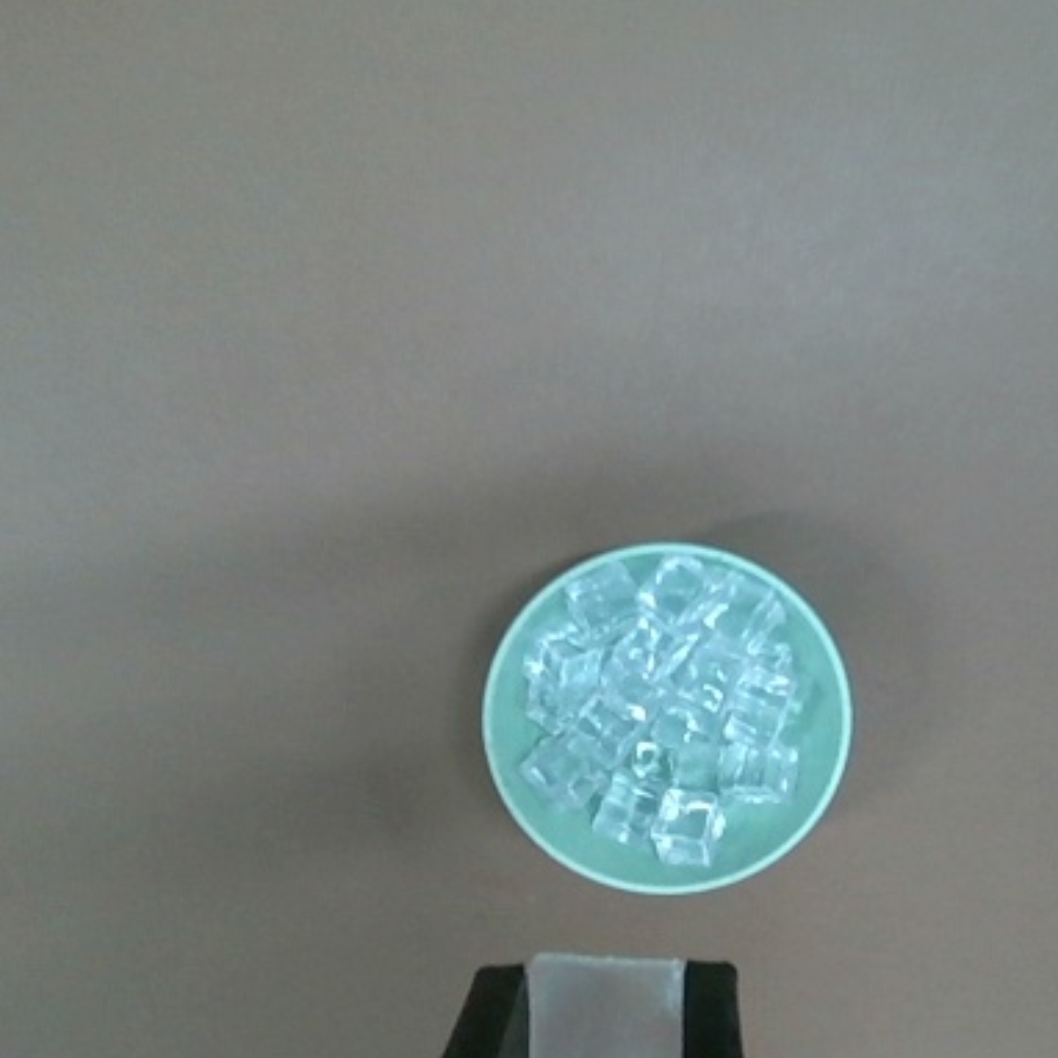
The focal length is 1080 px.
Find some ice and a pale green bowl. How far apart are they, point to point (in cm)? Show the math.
Ice: at (688, 823), depth ≈ 41.5 cm
Pale green bowl: at (763, 835), depth ≈ 41.3 cm
Offset in the image plane ≈ 2.9 cm
Depth offset = 41.5 - 41.3 = 0.2 cm
Distance = √(offset in the image plane² + depth offset²) = √(2.9² + 0.2²) = 2.9 cm
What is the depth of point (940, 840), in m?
0.46
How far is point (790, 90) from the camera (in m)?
0.39
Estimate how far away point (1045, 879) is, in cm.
46.1
